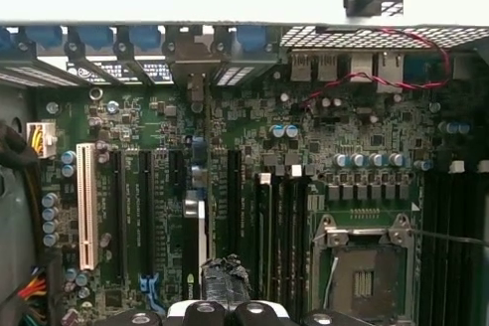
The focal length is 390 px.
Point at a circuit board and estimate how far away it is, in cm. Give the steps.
Pixel: (285, 170)
Endpoints: (54, 195), (422, 196)
Size in the image = √((422 - 54)² + (196 - 195)²) = 368 px
Physical size ≈ 26.5 cm
Distance from the camera = focal length · physical size / size in the image = 390 · 26.5 / 368 = 28.1 cm
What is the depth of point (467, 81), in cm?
27.9
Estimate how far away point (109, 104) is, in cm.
27.0
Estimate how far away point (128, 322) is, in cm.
9.9
